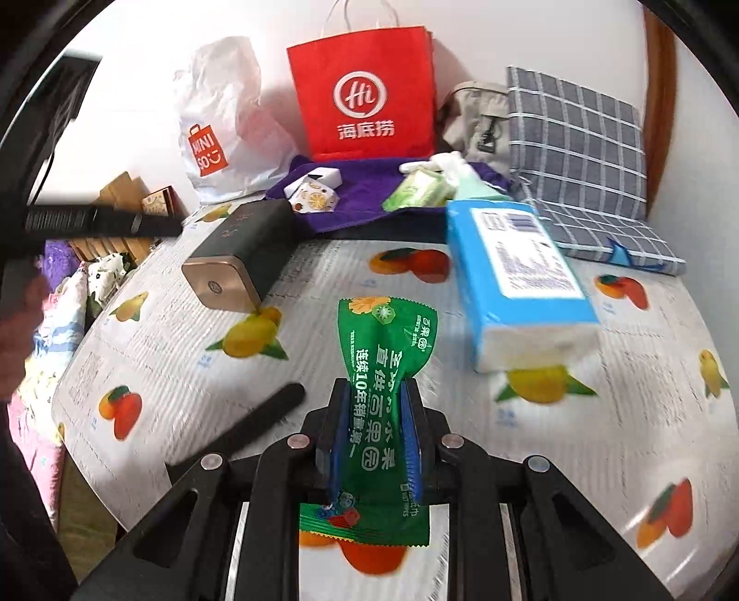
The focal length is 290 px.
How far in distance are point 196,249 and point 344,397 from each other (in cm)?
24.3

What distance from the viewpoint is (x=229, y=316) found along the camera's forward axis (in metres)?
0.26

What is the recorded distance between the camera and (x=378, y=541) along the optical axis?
3.18 inches

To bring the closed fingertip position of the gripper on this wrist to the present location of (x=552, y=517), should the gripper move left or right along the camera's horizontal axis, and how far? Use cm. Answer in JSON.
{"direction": "right", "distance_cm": 3.9}

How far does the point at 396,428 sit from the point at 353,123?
0.47 m

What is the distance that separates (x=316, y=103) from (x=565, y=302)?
469mm

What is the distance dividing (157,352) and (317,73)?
1.521ft

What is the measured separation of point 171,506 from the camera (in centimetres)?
4.3

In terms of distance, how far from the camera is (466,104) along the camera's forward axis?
341 mm

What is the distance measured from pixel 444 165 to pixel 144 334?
42.7 centimetres

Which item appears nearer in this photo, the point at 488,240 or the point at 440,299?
the point at 488,240

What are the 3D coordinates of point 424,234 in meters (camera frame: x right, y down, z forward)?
(0.052, -0.087, 0.297)

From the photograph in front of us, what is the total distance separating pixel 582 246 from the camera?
0.821 ft

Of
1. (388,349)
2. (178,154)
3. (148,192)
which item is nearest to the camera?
(388,349)

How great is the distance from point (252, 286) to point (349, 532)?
219 millimetres

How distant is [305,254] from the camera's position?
0.31 metres

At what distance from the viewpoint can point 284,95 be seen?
44.1 centimetres

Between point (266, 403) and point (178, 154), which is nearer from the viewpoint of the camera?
point (266, 403)

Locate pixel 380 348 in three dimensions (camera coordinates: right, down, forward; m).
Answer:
(0.002, 0.015, 0.127)

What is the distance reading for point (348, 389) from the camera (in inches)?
4.27

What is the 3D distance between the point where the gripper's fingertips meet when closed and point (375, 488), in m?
0.05

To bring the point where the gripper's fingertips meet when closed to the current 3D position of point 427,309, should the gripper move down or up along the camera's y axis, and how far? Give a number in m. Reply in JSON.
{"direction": "up", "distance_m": 0.039}

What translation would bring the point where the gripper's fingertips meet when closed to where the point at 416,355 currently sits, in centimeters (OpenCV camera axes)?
(1.7, -1.7, 0.1)

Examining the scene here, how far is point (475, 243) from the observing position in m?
0.20

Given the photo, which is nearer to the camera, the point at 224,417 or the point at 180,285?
the point at 224,417

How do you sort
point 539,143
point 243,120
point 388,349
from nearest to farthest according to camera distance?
point 388,349
point 539,143
point 243,120

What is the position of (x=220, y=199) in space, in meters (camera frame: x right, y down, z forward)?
(-0.317, -0.232, 0.479)
